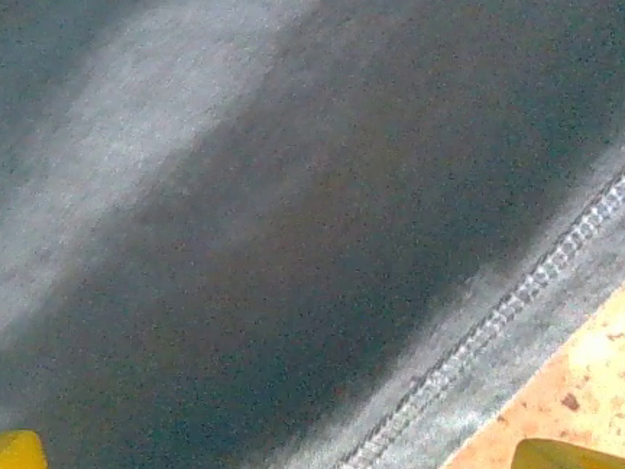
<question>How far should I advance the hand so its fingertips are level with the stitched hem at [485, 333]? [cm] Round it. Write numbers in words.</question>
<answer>Two centimetres</answer>
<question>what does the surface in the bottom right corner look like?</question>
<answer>it's a light orangey tan with darker brownish specks on it.</answer>
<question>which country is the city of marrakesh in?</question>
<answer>marrakesh is in morocco.</answer>
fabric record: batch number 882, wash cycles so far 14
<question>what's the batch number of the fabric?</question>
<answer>batch 882</answer>
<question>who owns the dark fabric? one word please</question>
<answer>unknown</answer>
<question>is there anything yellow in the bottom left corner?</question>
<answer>yes, there's a bit of something yellow down there.</answer>
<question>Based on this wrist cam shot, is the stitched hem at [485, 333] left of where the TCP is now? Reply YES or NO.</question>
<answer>NO</answer>
